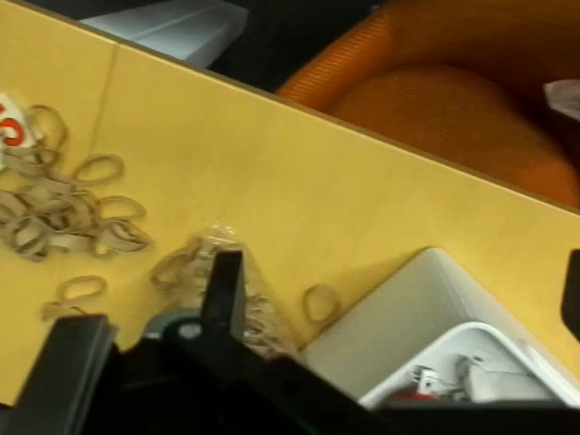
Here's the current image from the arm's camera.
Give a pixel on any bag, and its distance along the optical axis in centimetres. 190,267, 58 cm
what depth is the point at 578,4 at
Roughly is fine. Around 51 cm
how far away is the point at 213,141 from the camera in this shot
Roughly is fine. Around 57 cm
